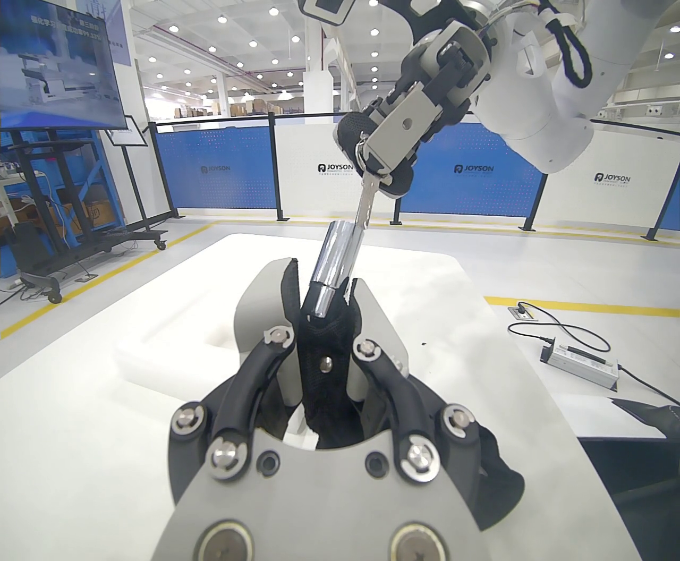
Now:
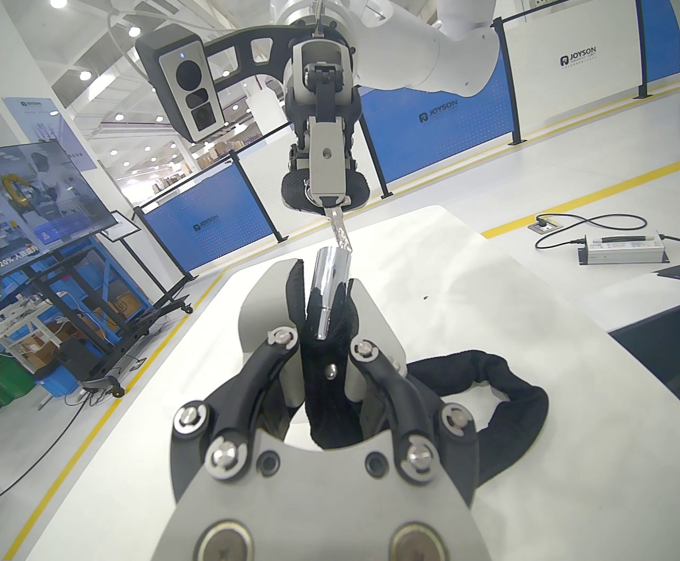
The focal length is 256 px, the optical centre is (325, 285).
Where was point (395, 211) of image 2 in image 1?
[397, 242]
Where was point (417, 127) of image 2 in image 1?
[449, 175]
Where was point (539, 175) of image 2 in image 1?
[534, 266]
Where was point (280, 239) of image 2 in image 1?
[281, 218]
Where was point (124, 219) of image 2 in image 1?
[135, 128]
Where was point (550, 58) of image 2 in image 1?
[588, 169]
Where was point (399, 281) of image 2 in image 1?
[402, 315]
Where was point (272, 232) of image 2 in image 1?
[275, 207]
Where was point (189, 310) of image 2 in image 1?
[161, 246]
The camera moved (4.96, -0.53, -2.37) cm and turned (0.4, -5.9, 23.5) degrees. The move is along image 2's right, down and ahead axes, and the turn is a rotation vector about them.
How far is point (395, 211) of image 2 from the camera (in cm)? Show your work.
In image 1: (397, 242)
Lens distortion: small
Corrected for the turn = (397, 242) rotated by (-0.4, 5.9, -23.5) degrees = (402, 211)
Parallax in x = 402 - 395 = 7 px, too small to triangulate
Depth ≈ 247.6 cm
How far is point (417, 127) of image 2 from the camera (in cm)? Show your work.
In image 1: (449, 175)
Lens distortion: small
Corrected for the turn = (449, 175) rotated by (-0.4, 5.9, -23.5) degrees = (424, 125)
Parallax in x = 424 - 417 = 7 px, too small to triangulate
Depth ≈ 257.2 cm
